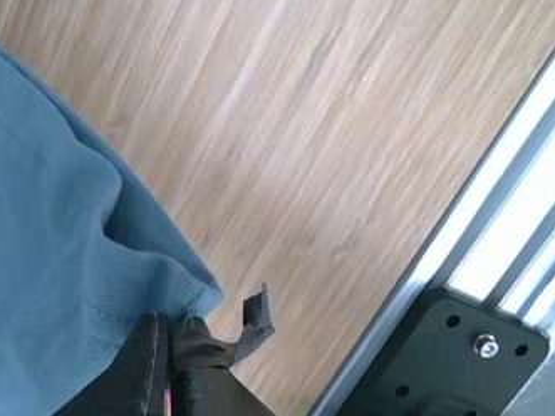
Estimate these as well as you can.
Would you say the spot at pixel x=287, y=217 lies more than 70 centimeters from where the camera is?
no

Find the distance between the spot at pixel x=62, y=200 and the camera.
22.4 centimeters.

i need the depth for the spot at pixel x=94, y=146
It's roughly 23.2 centimeters from the lens.

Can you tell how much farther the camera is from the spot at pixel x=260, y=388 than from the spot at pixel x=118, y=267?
Roughly 13.6 centimeters farther from the camera.

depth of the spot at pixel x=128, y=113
24.0 centimeters, roughly.

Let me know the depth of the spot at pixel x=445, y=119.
It's 27.1 centimeters away.

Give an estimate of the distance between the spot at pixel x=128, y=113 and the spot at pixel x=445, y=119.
They're about 12.3 centimeters apart.

